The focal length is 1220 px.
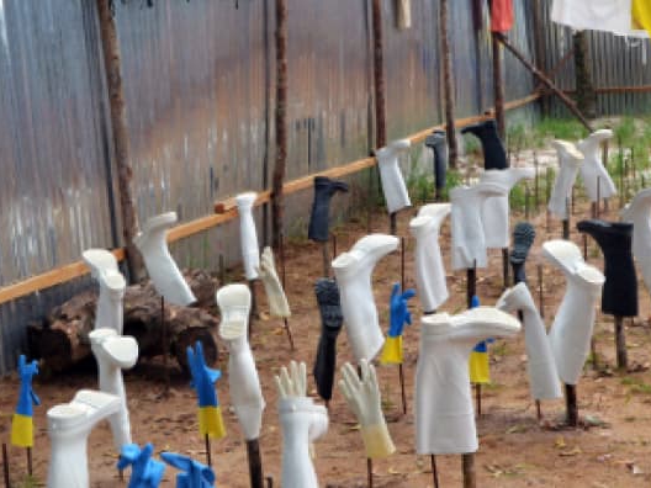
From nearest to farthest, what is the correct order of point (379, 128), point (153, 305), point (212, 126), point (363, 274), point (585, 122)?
point (363, 274) → point (153, 305) → point (212, 126) → point (379, 128) → point (585, 122)

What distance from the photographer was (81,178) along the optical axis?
7651 mm

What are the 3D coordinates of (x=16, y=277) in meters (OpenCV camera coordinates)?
(-1.79, 0.20, 7.07)

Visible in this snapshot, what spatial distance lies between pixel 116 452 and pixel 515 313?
2468 millimetres

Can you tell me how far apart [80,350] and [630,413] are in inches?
119

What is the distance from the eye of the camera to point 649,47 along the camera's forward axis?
1760 cm

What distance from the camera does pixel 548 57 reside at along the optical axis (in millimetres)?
18048

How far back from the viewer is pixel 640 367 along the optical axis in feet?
21.4

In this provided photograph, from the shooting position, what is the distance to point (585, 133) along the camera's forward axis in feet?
51.4

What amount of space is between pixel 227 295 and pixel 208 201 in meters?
4.19

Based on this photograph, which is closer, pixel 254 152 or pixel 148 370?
pixel 148 370

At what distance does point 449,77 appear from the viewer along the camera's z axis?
12730mm

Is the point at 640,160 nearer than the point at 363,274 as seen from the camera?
No

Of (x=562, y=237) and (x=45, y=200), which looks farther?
(x=562, y=237)

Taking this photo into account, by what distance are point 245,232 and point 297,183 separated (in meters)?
2.69

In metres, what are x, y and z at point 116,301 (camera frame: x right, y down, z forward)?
(-0.96, 0.26, 5.60)

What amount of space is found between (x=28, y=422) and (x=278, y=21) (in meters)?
5.05

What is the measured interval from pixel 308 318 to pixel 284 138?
196cm

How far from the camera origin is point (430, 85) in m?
13.8

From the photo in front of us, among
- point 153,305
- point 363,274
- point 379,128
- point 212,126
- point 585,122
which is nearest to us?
point 363,274

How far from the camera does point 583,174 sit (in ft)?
30.6

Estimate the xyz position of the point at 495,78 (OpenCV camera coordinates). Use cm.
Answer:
(193, -189, 1396)

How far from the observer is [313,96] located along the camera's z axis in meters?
10.7
